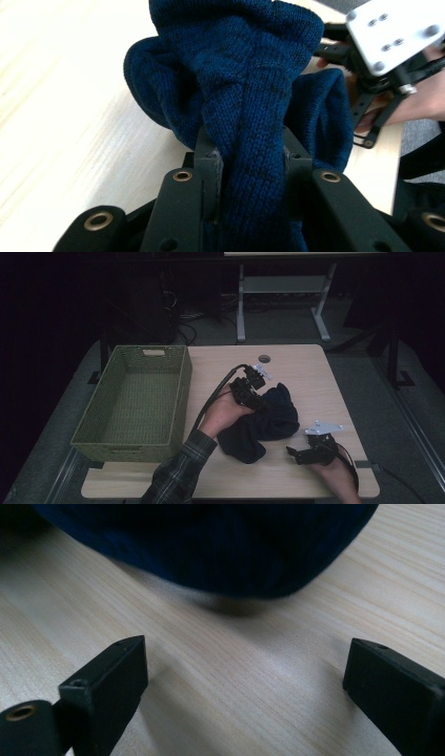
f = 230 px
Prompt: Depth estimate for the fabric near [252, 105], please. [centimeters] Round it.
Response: 8 centimeters.

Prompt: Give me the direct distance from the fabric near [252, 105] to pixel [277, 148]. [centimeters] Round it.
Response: 2 centimeters.

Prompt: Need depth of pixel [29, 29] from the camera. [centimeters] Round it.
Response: 26 centimeters.

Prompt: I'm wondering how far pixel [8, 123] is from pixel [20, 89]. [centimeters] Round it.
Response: 4 centimeters.

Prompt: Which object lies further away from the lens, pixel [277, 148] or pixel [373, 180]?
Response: Pixel [373, 180].

